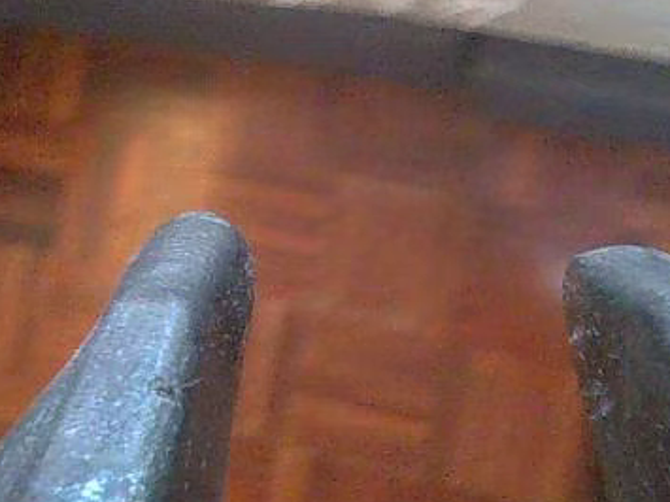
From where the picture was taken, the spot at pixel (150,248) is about 0.089 m away.
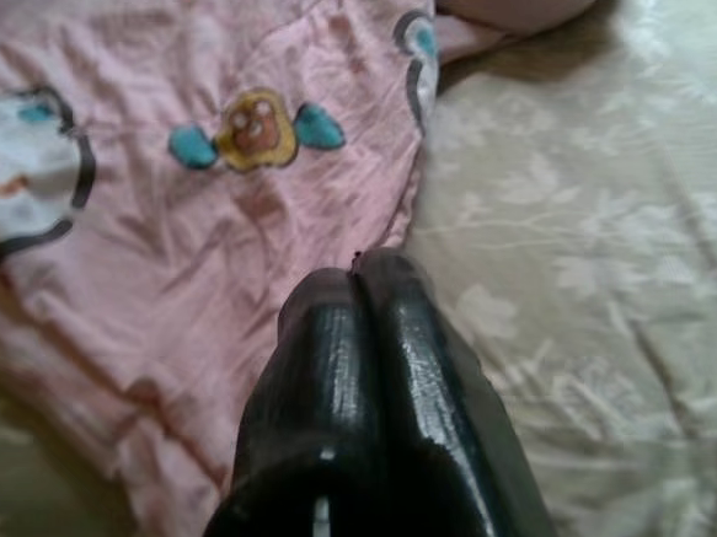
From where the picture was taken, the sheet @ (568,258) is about 0.366 m away.
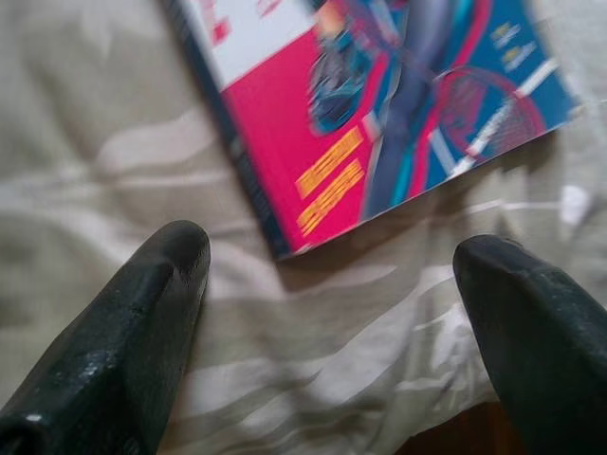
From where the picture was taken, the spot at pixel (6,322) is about 0.076 m away.
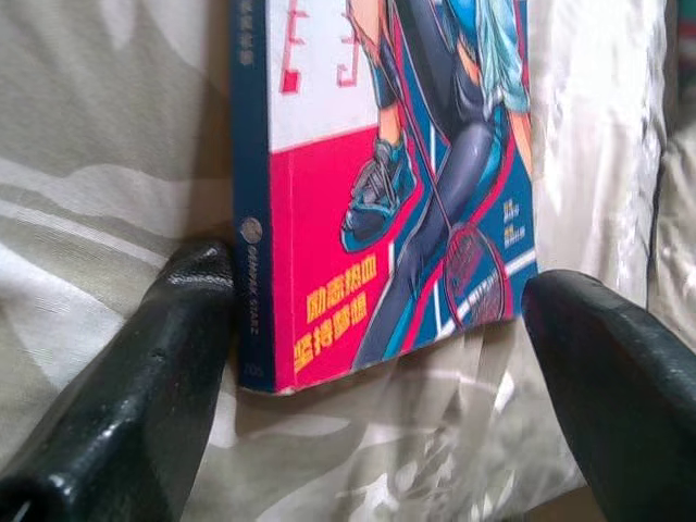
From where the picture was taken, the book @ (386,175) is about 0.114 m away.
